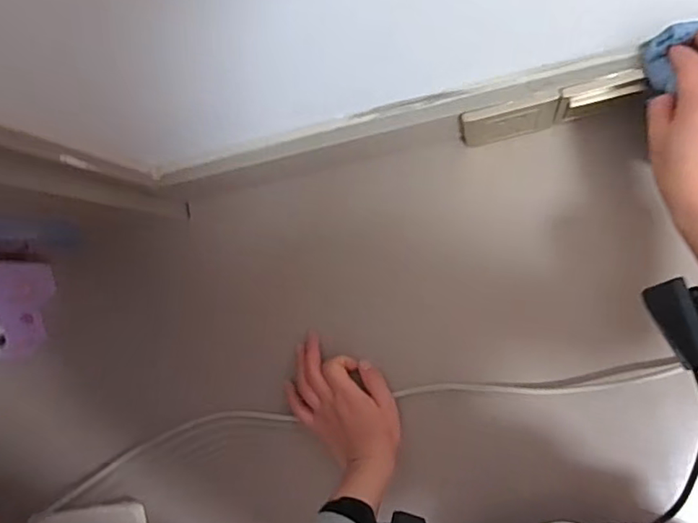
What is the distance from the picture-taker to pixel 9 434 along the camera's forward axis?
2.377ft

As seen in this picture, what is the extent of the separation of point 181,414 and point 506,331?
47.4 centimetres

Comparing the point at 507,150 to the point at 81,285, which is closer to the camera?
the point at 507,150

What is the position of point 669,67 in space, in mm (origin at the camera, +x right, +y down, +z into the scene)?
(255, -154, 425)

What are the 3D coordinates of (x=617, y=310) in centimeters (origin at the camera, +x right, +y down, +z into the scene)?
(27.4, 4.9, 53.1)

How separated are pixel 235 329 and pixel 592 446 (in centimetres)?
48.5

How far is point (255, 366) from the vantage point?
788 mm

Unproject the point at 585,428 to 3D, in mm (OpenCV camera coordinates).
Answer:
(252, 178, 547)

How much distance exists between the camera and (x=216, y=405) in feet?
2.582

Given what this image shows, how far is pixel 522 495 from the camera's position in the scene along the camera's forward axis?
22.19 inches

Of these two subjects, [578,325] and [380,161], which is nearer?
[578,325]

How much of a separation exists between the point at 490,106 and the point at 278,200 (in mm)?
345

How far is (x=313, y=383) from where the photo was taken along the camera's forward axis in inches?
22.55

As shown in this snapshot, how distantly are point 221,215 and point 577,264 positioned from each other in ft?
1.429

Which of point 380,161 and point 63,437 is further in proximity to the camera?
point 63,437

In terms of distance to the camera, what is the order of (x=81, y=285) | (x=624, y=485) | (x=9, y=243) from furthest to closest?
(x=81, y=285)
(x=9, y=243)
(x=624, y=485)

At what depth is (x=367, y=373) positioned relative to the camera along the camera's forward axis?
1.875ft

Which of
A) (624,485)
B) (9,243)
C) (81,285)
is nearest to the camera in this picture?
(624,485)

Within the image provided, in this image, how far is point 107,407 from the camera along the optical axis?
0.755 metres

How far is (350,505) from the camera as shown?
1.611 feet

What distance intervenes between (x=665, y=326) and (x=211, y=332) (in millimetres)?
569

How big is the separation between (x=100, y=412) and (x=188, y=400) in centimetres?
10.9

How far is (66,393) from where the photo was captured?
741 millimetres
